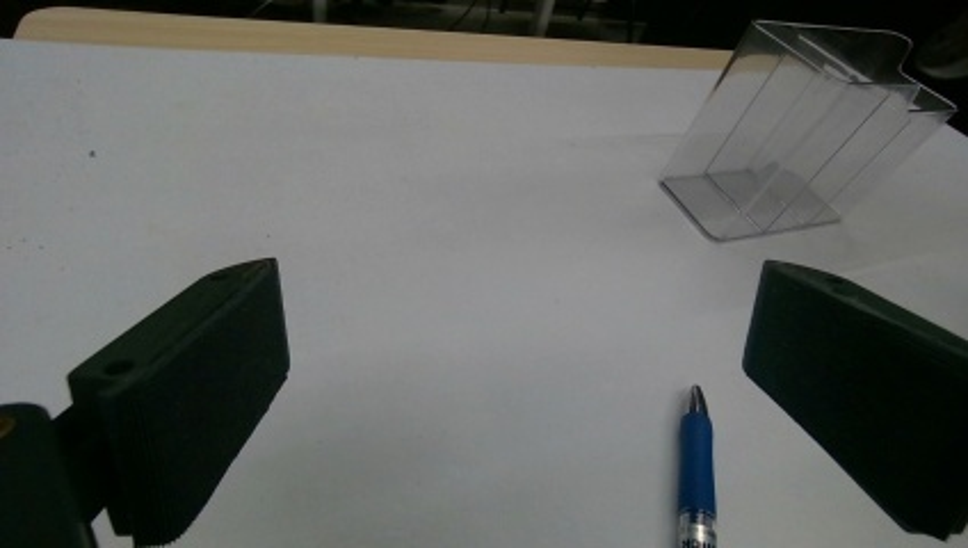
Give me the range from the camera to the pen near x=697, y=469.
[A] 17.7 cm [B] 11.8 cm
A
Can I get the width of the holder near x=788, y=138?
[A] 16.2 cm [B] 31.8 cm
A
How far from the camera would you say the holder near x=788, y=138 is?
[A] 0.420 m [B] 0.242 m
B
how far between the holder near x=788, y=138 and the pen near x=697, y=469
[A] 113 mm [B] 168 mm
B
